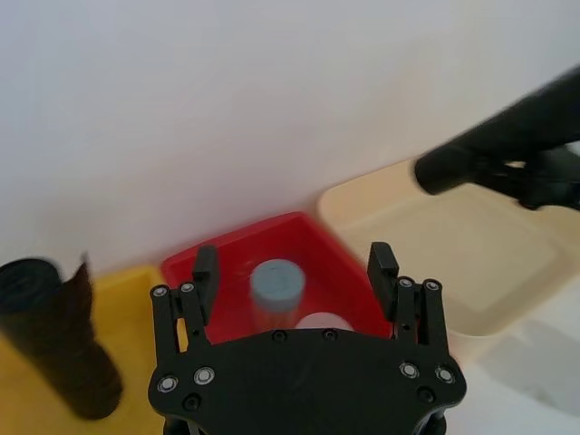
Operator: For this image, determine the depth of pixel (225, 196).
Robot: It's roughly 0.41 m from the lens.
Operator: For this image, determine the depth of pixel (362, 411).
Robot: It's roughly 0.09 m from the lens.
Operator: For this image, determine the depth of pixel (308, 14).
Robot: It's roughly 0.35 m from the lens.
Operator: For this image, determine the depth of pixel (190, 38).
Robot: It's roughly 0.29 m from the lens.
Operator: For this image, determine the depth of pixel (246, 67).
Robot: It's roughly 0.34 m from the lens.
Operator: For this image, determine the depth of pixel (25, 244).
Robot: It's roughly 0.31 m from the lens.
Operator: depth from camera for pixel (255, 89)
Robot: I'd estimate 0.36 m.
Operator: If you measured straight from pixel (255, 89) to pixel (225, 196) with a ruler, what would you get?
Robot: Approximately 0.12 m.
